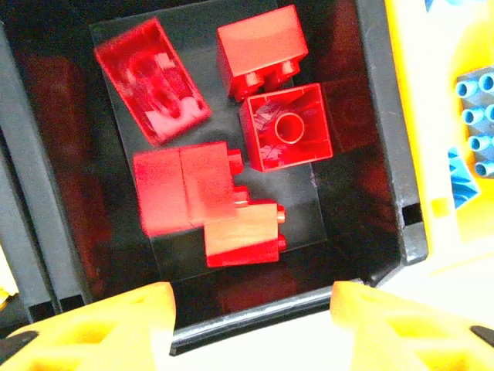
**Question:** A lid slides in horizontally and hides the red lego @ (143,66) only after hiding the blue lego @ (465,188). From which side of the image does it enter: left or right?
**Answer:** right

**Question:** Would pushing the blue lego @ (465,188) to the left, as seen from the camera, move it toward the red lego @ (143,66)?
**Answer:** yes

